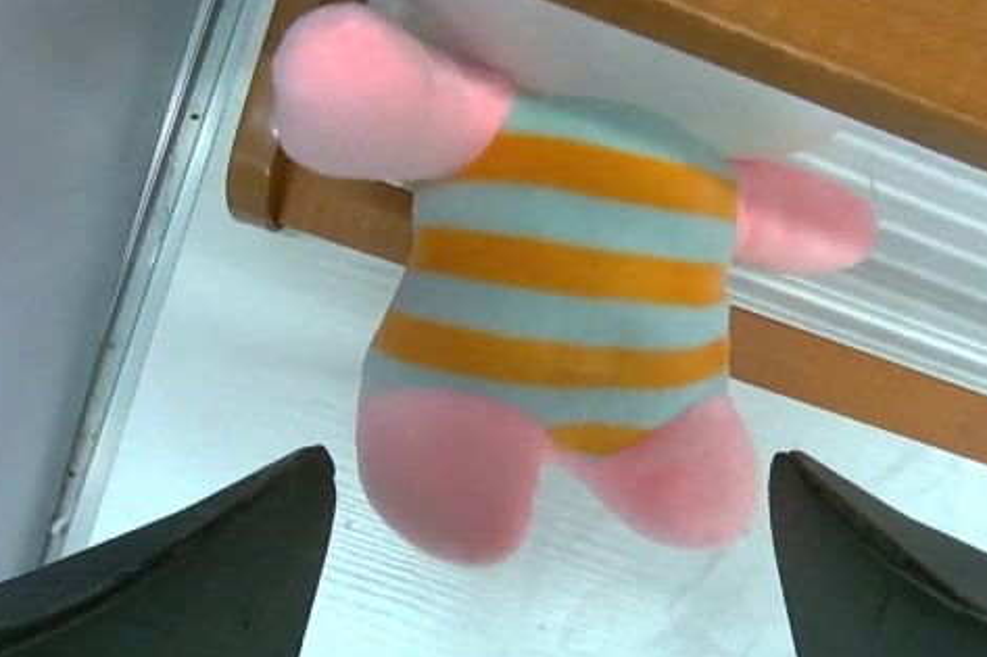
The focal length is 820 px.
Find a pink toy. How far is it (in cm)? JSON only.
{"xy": [556, 326], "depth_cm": 15.9}
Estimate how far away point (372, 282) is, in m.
0.246
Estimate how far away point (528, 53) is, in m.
0.147
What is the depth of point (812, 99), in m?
0.100
